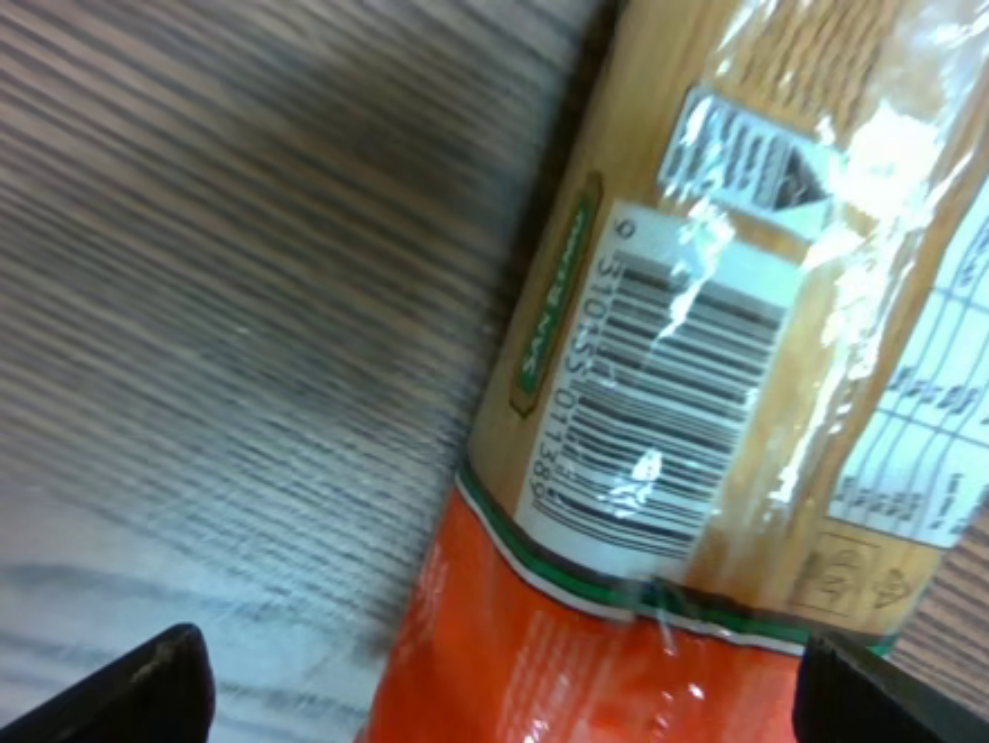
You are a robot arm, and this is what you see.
the barcode at 658,402 distance to camera (mm) = 98
the barcode at 658,402 estimated length (mm) = 38
the barcode at 658,402 est. width (mm) = 25
